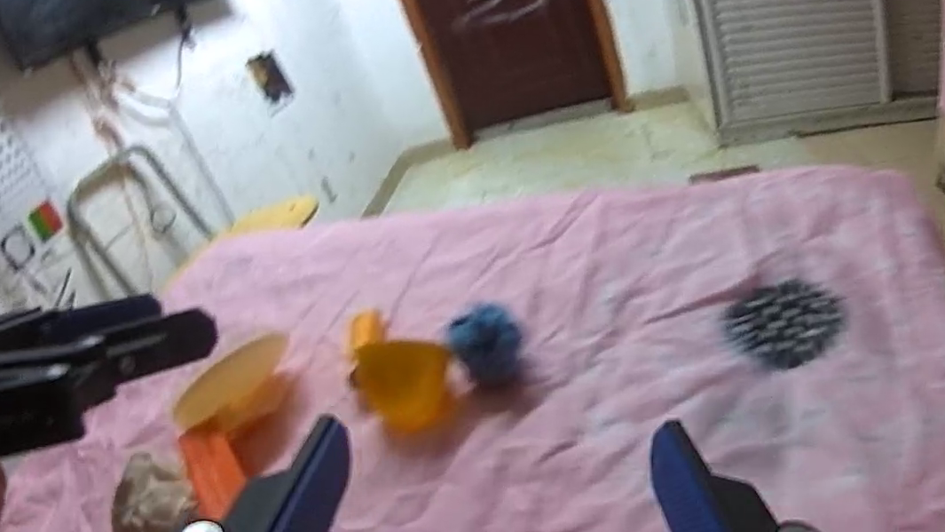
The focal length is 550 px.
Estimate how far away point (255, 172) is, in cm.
159.2
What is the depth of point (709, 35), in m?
1.678
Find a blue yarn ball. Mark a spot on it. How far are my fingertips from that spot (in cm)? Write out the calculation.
Where the fingertips would meet: pixel (503, 449), depth ≈ 12.9 cm
Blue yarn ball: pixel (487, 337), depth ≈ 22.1 cm
Forward = object depth - fingertip depth = 22.1 - 12.9 = 9.2 cm
Right of the fingertips ≈ -0.6 cm
Down from the fingertips ≈ -2.1 cm
Total distance = √(forward² + right² + down²) = √(9.2² + (-0.6)² + (-2.1)²) = 9.5 cm
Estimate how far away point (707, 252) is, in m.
0.253
